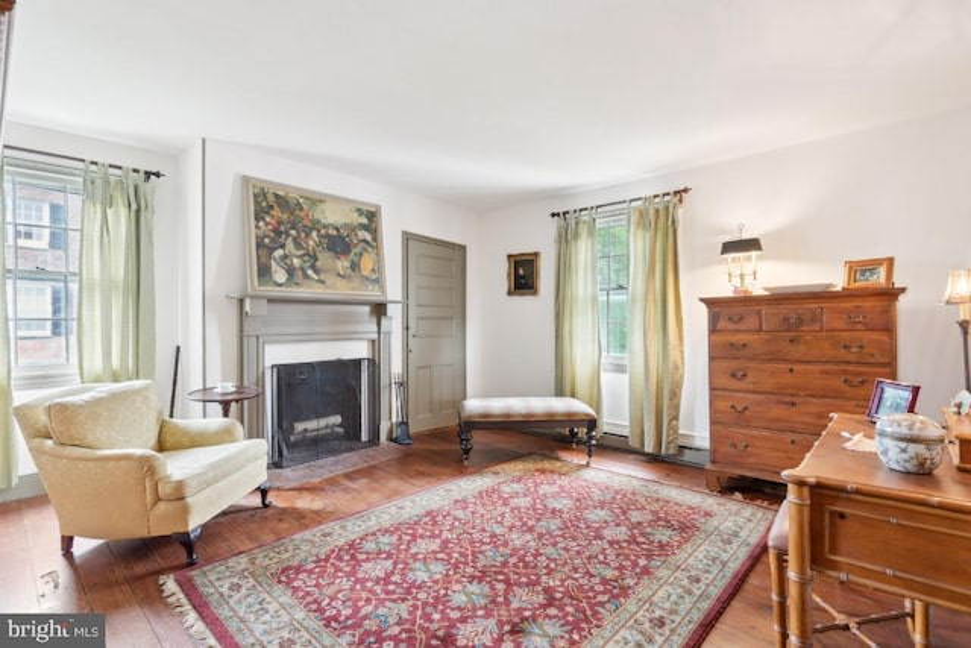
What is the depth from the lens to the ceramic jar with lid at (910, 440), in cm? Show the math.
Edges: (875, 444), (945, 444)
Physical size across the view ≈ 18.6 cm
Apparent size = 945 - 875 = 70 px
Focal length ≈ 450 px
Depth = focal length · physical size / apparent size = 450 · 18.6 / 70 = 119.6 cm
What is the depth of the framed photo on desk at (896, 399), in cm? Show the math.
Edges: (870, 399), (917, 399)
Physical size across the view ≈ 18.7 cm
Apparent size = 917 - 870 = 47 px
Depth = focal length · physical size / apparent size = 450 · 18.7 / 47 = 179.0 cm
